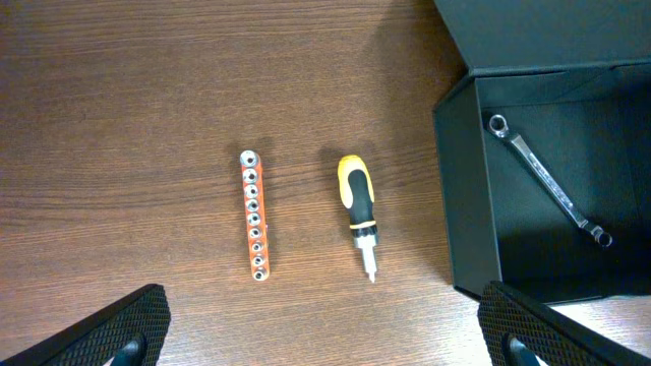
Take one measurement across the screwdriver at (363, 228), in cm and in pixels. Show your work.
Physical span ≈ 12.1 cm
Endpoints: (349, 156), (374, 280)
Span in the image = √((374 − 349)² + (280 − 156)²) = 126 px
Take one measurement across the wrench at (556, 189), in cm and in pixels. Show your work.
Physical span ≈ 16.8 cm
Endpoints: (490, 118), (609, 245)
Span in the image = √((609 − 490)² + (245 − 118)²) = 174 px
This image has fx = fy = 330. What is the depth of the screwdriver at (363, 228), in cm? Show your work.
Depth = focal length × physical span ÷ span in the image = 330 × 12.1 ÷ 126 = 31.7 cm
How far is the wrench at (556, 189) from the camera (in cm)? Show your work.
Depth = focal length × physical span ÷ span in the image = 330 × 16.8 ÷ 174 = 31.9 cm
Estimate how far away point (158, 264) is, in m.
0.312
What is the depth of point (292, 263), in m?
0.317
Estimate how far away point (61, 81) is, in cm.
32.6
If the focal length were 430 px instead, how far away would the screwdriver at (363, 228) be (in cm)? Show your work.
Depth = focal length × physical span ÷ span in the image = 430 × 12.1 ÷ 126 = 41.3 cm
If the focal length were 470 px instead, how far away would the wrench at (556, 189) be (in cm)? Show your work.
Depth = focal length × physical span ÷ span in the image = 470 × 16.8 ÷ 174 = 45.4 cm
